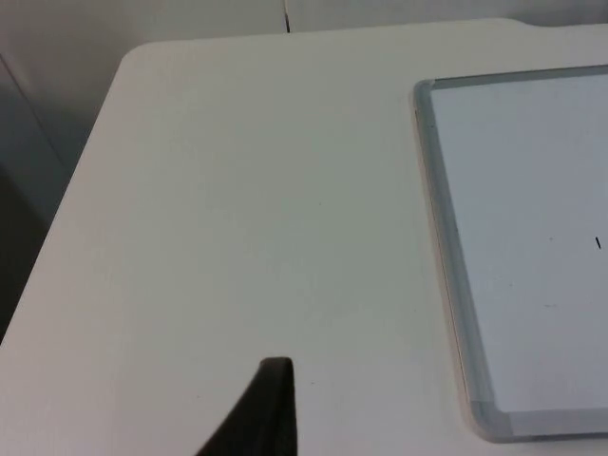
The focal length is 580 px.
Prompt: Now find how far point (558,258) is from the bare cream table located at (238,209).
Response: 27.4 cm

Prompt: Give me the depth of the bare cream table located at (238,209).
Response: 53.4 cm

Prompt: What's the depth to point (581,347)?
Response: 41.4 cm

Prompt: How much distance separates the camera from point (299,401)?
Response: 40.4 cm

Prompt: Is point (39,39) out past 40 cm from the camera? Answer yes or no.
Response: yes

